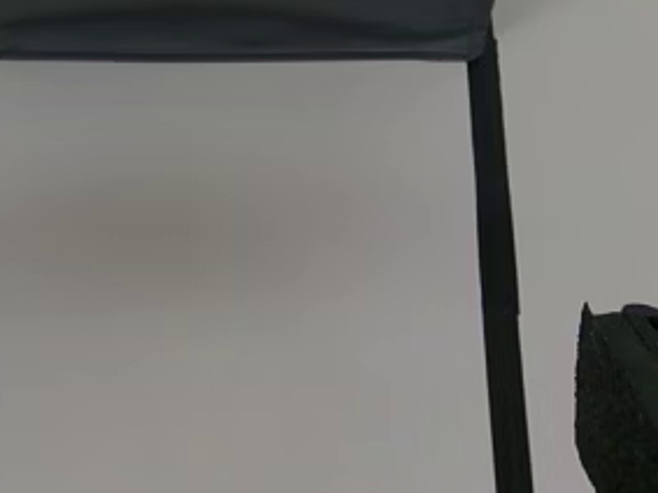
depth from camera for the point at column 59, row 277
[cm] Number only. 46.9
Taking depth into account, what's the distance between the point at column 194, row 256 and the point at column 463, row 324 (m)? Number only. 0.143
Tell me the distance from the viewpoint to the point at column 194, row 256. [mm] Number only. 477
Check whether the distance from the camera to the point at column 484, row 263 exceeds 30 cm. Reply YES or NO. YES.
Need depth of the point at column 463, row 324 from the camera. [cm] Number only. 46.5
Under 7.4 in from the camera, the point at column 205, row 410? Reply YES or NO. NO.
